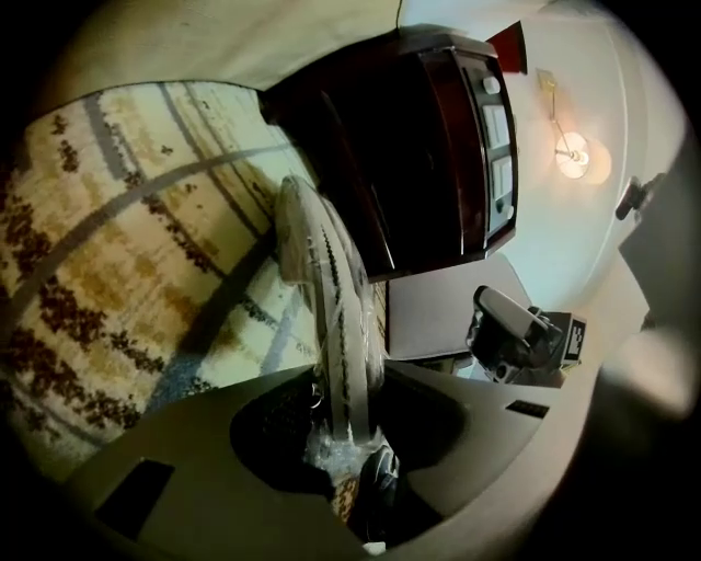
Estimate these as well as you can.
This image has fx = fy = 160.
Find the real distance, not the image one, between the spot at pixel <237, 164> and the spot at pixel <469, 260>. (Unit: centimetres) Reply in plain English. The real-world distance between the spot at pixel <237, 164> and the spot at pixel <469, 260> is approximately 52.9 cm.
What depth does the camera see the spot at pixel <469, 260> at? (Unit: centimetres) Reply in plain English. The spot at pixel <469, 260> is at a depth of 38.1 cm.
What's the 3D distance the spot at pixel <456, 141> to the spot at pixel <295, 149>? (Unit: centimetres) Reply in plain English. The spot at pixel <295, 149> lies at a distance from the spot at pixel <456, 141> of about 33.5 cm.
